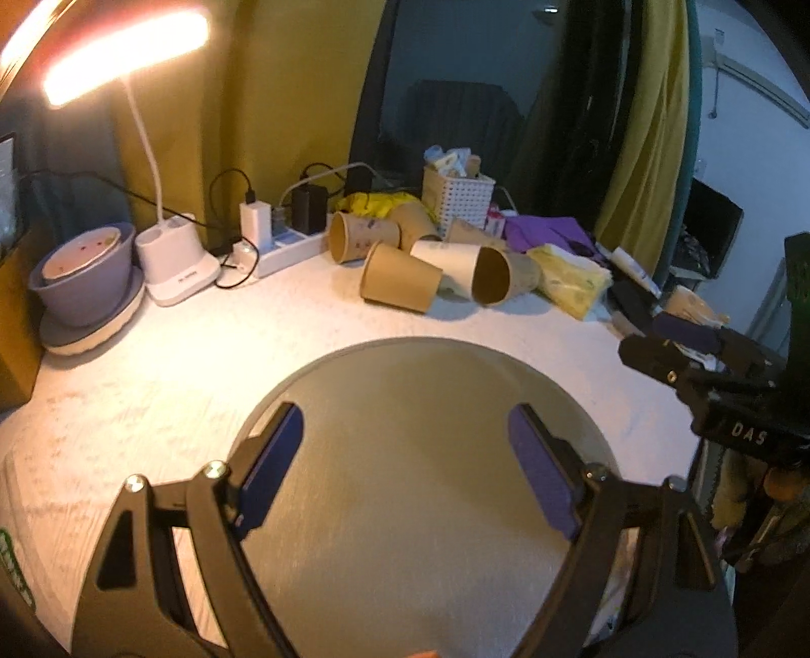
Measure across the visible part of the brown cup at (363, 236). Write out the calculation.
Physical size ≈ 5.6 cm
Edge pixels: (360, 258), (367, 217)
Apparent size = √((367 - 360)² + (258 - 217)²) = 42 px
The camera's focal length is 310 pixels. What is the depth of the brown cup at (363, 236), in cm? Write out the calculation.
Depth = focal length · physical size / apparent size = 310 · 5.6 / 42 = 41.3 cm
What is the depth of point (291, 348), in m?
0.28
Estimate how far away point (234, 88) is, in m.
0.26
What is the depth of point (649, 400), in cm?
28.1
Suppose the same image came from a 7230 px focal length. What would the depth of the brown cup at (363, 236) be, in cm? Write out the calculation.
Depth = focal length · physical size / apparent size = 7230 · 5.6 / 42 = 964.0 cm
